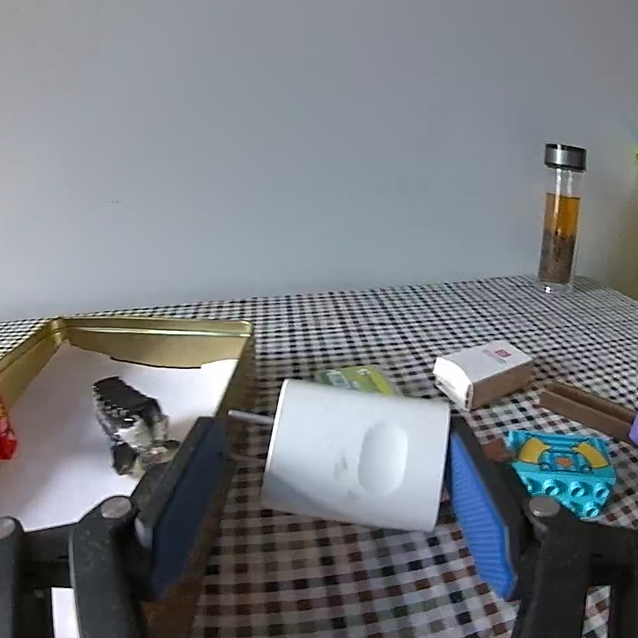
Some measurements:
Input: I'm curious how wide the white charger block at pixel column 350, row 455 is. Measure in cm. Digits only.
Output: 4.5
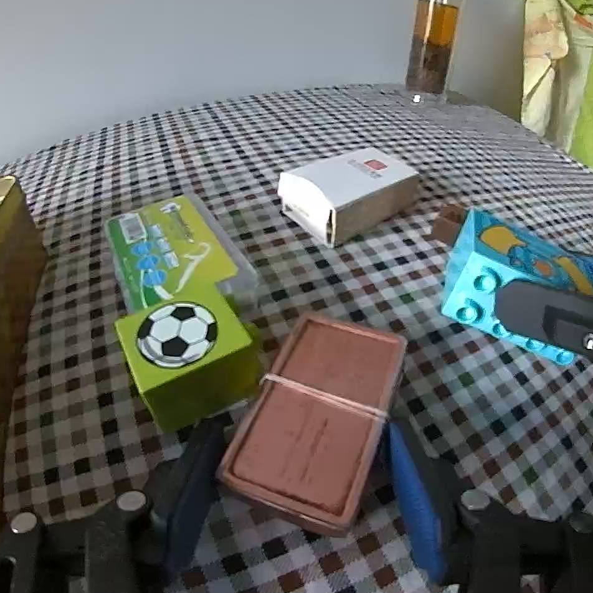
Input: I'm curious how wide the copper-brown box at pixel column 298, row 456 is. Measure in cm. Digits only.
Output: 3.9
